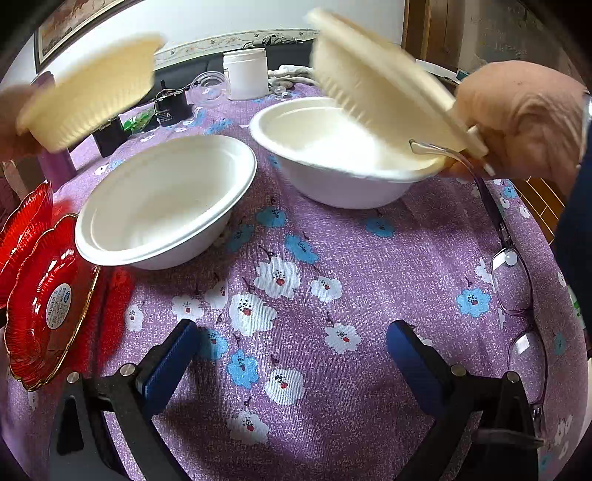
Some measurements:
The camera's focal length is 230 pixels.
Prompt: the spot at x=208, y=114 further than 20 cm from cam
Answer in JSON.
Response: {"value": true}

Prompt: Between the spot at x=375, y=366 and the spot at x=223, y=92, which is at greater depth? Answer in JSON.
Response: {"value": "spot at x=223, y=92"}

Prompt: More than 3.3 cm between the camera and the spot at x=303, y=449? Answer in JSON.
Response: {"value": true}

